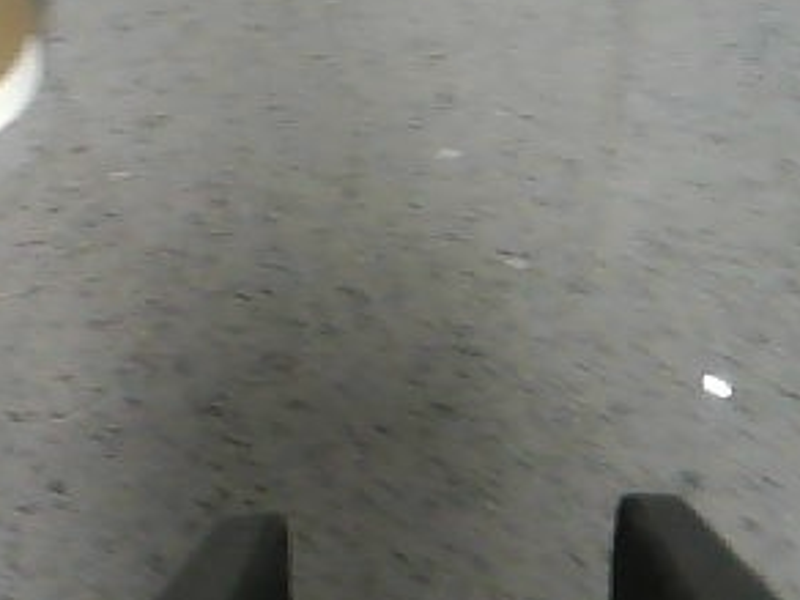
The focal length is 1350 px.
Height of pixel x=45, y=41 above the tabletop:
0.0 centimetres.
